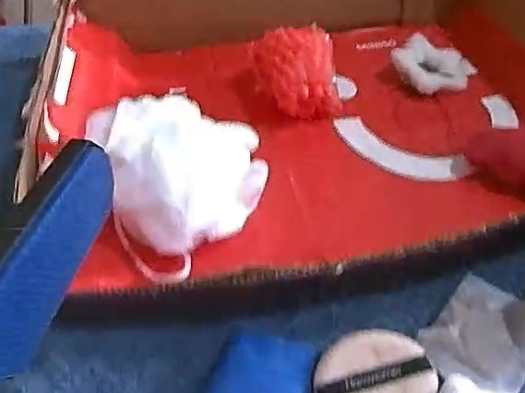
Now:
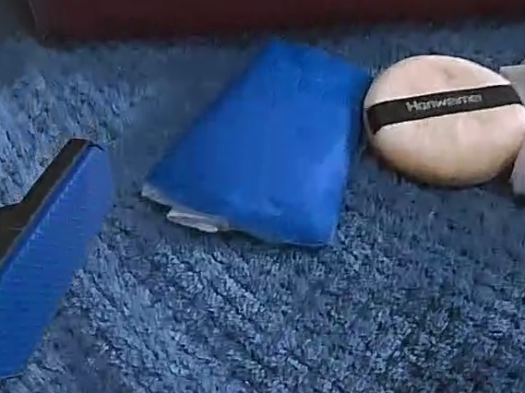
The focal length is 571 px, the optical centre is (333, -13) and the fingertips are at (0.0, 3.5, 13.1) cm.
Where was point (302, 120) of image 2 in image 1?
out of view
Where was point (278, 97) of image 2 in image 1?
[250, 385]
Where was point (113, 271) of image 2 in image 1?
out of view
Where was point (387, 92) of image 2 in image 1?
[330, 373]
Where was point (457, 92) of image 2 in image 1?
[382, 368]
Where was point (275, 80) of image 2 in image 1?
[247, 370]
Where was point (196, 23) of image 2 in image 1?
[177, 310]
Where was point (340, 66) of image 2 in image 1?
[293, 350]
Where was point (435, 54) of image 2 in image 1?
[367, 330]
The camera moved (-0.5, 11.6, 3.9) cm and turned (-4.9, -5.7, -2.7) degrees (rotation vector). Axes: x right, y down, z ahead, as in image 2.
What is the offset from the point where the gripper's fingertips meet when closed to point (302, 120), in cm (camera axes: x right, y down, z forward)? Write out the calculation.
Same point in image 1: out of view, so can't triangulate
Depth: about 17.0 cm
Right of the camera = (x - centre x) * depth / focal length = (302 - 333) * 17.0 / 571 = -0.9 cm
Down from the camera = (y - centre y) * depth / focal length = (120 - (-13)) * 17.0 / 571 = 4.0 cm
From the fingertips = (right, down, depth) - fingertips = (-0.9, 4.0, 17.0) - (0.0, 3.5, 13.1) = (-0.9, 0.5, 3.9) cm
If I closed now, would that point be between the fingertips? no
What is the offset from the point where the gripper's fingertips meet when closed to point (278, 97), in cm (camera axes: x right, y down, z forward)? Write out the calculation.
Same point in image 1: (250, 385)
Lens distortion: too large to triangulate
Depth: about 17.7 cm
Right of the camera = (x - centre x) * depth / focal length = (278 - 333) * 17.7 / 571 = -1.7 cm
Down from the camera = (y - centre y) * depth / focal length = (97 - (-13)) * 17.7 / 571 = 3.4 cm
From the fingertips = (right, down, depth) - fingertips = (-1.7, 3.4, 17.7) - (0.0, 3.5, 13.1) = (-1.7, -0.1, 4.6) cm
If I closed now, would that point be between the fingertips? no
